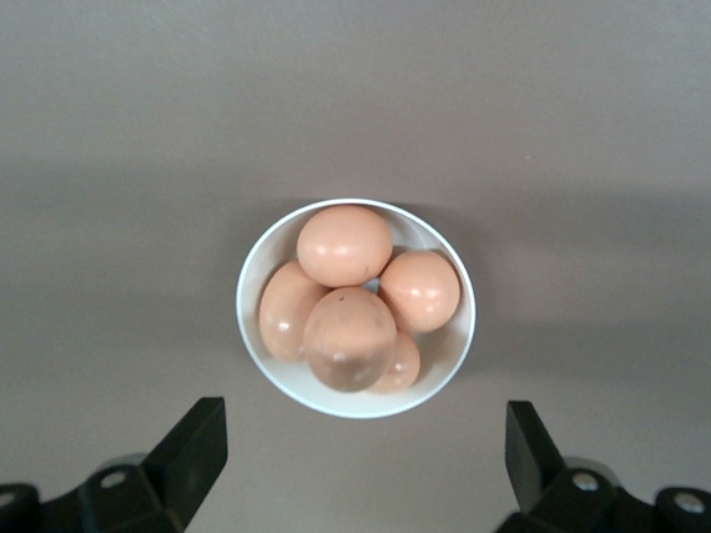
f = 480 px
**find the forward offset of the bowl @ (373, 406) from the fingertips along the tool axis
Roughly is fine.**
4 in

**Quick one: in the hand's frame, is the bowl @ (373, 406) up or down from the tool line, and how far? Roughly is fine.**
down by 2 in

